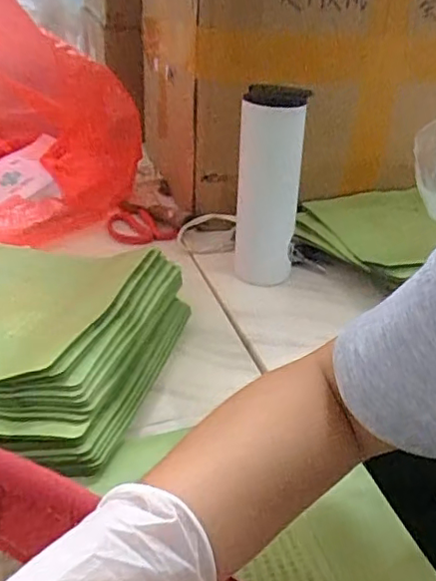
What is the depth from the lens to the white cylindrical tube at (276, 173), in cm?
64.0
